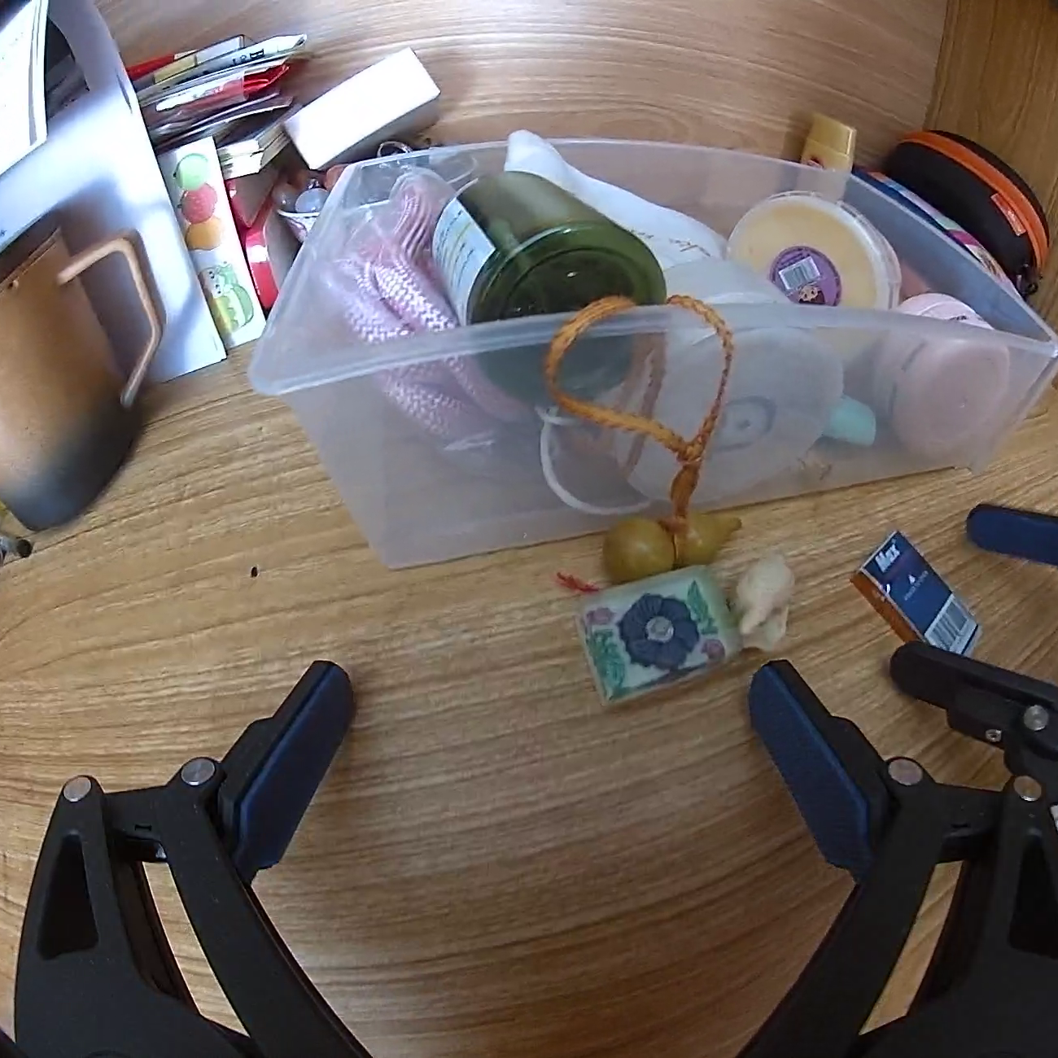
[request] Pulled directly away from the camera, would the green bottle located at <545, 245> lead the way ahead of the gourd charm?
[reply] no
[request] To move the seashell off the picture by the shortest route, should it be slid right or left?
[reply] right
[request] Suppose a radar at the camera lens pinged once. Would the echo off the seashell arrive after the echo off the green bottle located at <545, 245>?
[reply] yes
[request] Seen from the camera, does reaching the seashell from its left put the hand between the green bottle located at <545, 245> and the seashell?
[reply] yes
